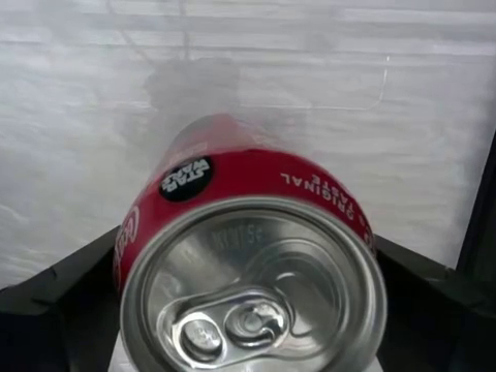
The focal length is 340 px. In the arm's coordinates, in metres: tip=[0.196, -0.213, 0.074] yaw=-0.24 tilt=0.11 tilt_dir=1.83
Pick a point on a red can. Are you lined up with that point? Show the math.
Red can: pixel (250, 274)
Going straight down, the gripper lands at: (244, 243)
Error right in the picture ≈ 0.001 m
Error up in the picture ≈ 0.010 m (measured in the arm's xy plane; from this camera angle, the point appears below the landing spot)
Picture right, in the arm's axes = (cos(yaw), sin(yaw)) = (cos(-0.24), sin(-0.24)) = (0.971, -0.238)
Picture up, in the arm's axes = (-sin(yaw), cos(yaw)) = (0.238, 0.971)
Move = error right × picture right + error up × picture up = 0.001 × (0.971, -0.238) + 0.010 × (0.238, 0.971) = (0.003, 0.009) m
New position = tip + move = (0.196, -0.213) + (0.003, 0.009) = (0.199, -0.204) m
Length of the move = √(0.003² + 0.009²) = 0.009 m
Lined up (within 0.02 m)? 0.009 < 0.02, so yes
